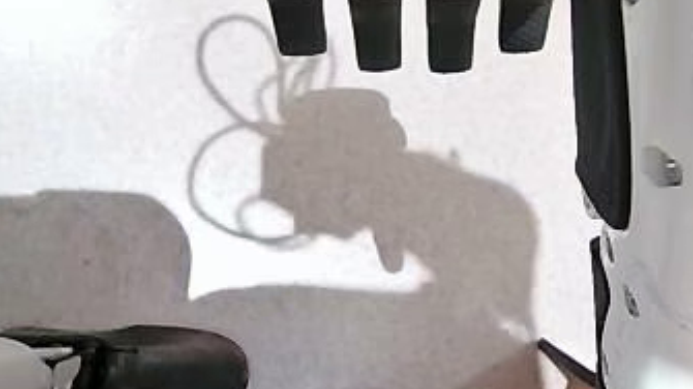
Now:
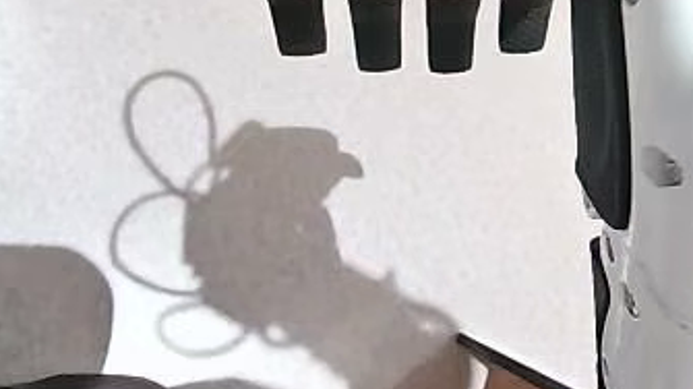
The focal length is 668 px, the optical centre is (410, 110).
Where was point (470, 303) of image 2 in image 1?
[557, 306]
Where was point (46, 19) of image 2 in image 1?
out of view
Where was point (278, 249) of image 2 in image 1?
[364, 223]
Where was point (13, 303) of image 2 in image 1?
[103, 242]
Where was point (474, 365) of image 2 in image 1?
[554, 373]
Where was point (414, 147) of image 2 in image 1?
[515, 135]
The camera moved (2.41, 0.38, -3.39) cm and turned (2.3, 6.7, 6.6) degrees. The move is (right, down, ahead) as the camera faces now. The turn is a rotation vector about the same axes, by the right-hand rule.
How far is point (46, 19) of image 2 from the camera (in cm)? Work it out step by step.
Same point in image 1: out of view, so can't triangulate
Estimated depth ~ 60.0 cm
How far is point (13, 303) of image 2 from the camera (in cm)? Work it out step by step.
Same point in image 1: (103, 242)
Lens distortion: small
Without the rotation = (103, 242) rotated by (-2.3, -6.7, -6.6) degrees = (20, 321)
Disparity in y = 321 - 303 = 18 px
Pixels from centre = 321 - 110 = 211 px
Depth = (focal length * move down - pixels from centre * move ahead) / disparity = (668 * 0.38 - 211 * (-3.39)) / 18 = (253.84 - (-715.29)) / 18 = 969.13 / 18 = 53.8 cm
